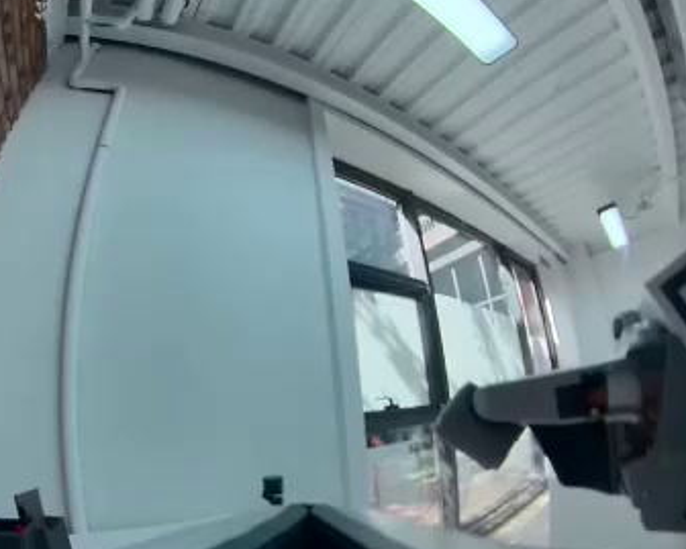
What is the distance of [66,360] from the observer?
57.7cm

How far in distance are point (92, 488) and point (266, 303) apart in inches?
30.52

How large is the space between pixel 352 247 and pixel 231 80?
1061mm

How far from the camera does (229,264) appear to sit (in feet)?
3.281

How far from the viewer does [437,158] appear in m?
2.125

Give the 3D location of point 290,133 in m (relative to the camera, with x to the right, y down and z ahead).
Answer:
(-0.230, -0.680, 1.461)

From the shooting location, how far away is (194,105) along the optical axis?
1.205m

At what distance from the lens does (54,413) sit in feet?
1.675

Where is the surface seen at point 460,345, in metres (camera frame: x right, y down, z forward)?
(0.827, 0.468, 2.079)

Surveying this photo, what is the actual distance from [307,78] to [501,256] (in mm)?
2451

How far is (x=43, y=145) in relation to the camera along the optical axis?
2.500 feet

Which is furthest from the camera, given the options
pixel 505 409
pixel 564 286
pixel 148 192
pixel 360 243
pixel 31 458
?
pixel 564 286

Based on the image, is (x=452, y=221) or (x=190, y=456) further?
(x=452, y=221)

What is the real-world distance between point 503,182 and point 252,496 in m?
2.921

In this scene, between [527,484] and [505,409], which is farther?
[527,484]

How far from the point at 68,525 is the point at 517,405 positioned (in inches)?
37.53

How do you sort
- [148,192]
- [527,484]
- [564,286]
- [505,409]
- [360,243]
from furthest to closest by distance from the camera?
1. [564,286]
2. [527,484]
3. [360,243]
4. [148,192]
5. [505,409]

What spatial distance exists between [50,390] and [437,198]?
2.543m

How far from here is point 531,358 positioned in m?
2.791

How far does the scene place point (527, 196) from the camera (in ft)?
9.244

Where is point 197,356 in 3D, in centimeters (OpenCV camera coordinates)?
(-42.7, 22.8, 80.9)

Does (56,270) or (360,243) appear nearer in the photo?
(56,270)

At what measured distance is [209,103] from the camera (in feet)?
4.116
